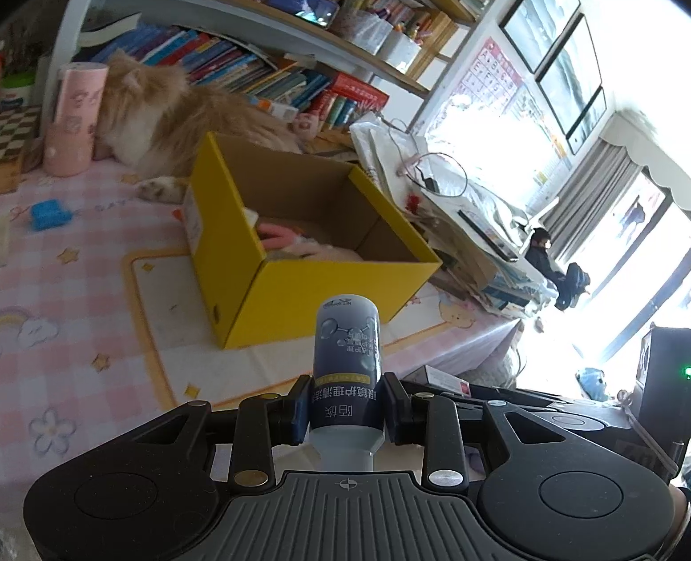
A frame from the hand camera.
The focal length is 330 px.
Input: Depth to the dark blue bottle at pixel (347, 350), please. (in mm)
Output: 128mm
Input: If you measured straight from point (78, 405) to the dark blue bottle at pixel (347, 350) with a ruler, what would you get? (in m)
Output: 0.214m
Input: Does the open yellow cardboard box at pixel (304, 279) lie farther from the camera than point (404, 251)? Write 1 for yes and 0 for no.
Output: 0
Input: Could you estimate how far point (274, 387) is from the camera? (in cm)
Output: 28.3cm
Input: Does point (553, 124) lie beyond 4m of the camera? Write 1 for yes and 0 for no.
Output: 0
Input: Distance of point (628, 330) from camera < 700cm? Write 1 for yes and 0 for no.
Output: 1
